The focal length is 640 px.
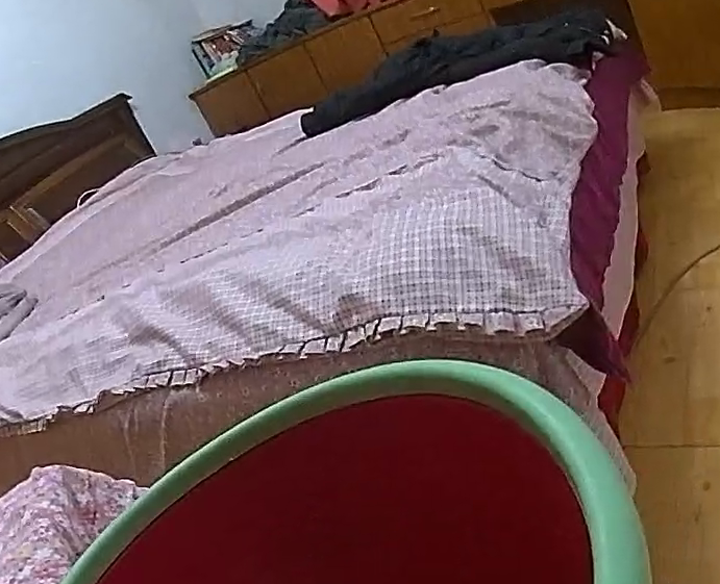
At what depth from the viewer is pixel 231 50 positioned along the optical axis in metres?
3.457

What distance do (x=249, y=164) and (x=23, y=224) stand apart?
49.87 inches

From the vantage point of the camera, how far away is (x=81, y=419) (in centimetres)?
87.8

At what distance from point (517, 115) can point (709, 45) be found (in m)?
1.812

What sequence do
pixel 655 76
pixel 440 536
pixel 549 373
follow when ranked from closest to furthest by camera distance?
1. pixel 440 536
2. pixel 549 373
3. pixel 655 76

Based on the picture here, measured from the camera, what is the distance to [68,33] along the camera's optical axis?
111.77 inches

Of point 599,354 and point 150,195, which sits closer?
point 599,354

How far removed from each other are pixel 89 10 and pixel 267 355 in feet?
10.174

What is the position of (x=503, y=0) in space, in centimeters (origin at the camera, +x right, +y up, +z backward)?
(60.0, 132.6, -257.7)

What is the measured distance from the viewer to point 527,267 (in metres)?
0.567

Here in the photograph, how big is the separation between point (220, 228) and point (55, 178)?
1.826 metres

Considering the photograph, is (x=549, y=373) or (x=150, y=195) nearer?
(x=549, y=373)

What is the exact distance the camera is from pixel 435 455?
0.877ft

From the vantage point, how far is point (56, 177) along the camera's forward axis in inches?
101.62

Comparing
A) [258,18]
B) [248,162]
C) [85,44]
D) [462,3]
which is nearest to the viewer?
[248,162]

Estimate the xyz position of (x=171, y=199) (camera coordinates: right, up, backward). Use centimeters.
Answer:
(-56.2, 30.2, -188.4)

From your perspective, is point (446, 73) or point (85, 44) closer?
point (446, 73)

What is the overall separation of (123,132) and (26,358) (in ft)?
7.022

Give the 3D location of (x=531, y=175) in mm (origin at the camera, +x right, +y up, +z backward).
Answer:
(205, 150, -759)

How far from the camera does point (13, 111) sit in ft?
8.328

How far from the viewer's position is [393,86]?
1.504m

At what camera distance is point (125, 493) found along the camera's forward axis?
47.8 centimetres

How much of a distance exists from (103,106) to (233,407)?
2673 millimetres
